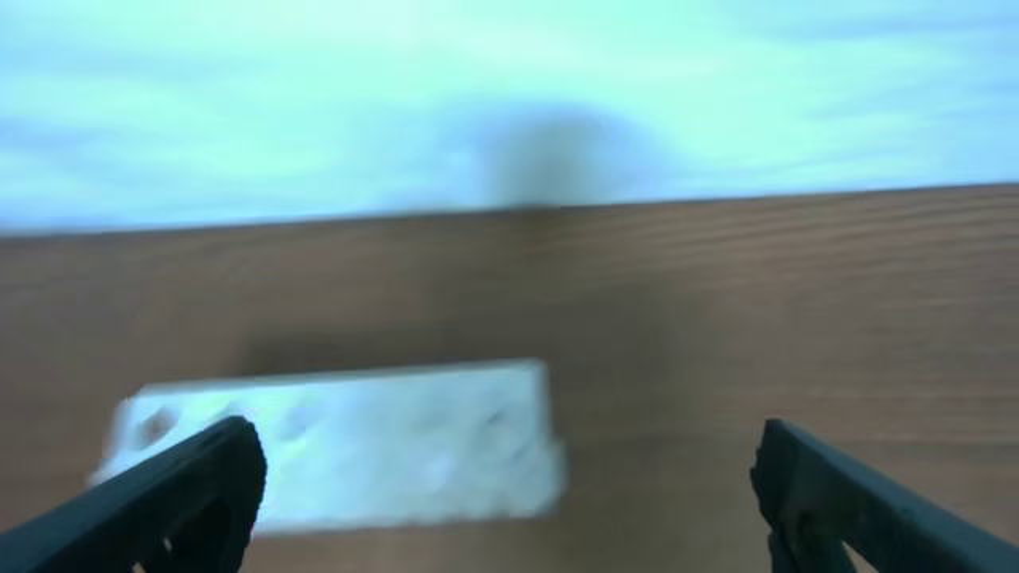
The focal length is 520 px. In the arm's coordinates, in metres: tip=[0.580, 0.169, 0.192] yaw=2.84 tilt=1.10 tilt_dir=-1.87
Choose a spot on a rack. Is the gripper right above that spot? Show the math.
Rack: pixel (344, 446)
Going straight down, the gripper lands at: (535, 529)
Offset right in the image ≈ -0.076 m
Offset up in the image ≈ 0.021 m
Image right, in the arm's axes = (cos(yaw), sin(yaw)) = (cos(2.84), sin(2.84)) = (-0.955, 0.297)
Image up, in the arm's axes = (-sin(yaw), cos(yaw)) = (-0.297, -0.955)
Move = offset right × image right + offset up × image up = -0.076 × (-0.955, 0.297) + 0.021 × (-0.297, -0.955) = (0.066, -0.043) m
New position = tip + move = (0.580, 0.169) + (0.066, -0.043) = (0.646, 0.126) m
Length of the move = √(0.066² + (-0.043)²) = 0.079 m
Lined up (within 0.02 m)? 0.079 ≥ 0.02, so no
